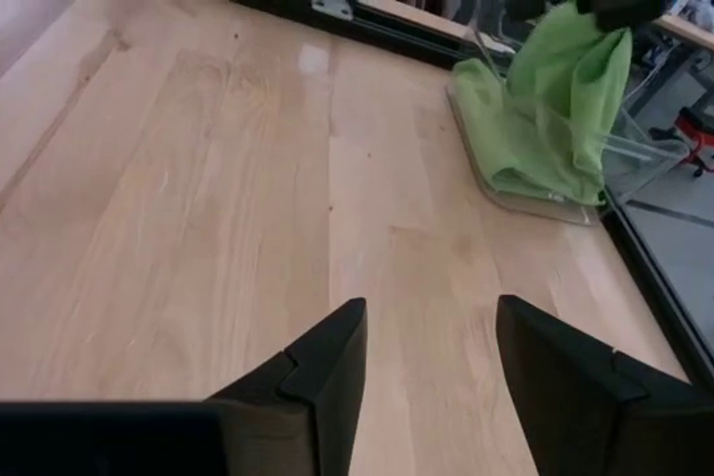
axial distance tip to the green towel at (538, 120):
337 mm
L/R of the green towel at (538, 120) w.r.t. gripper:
Right
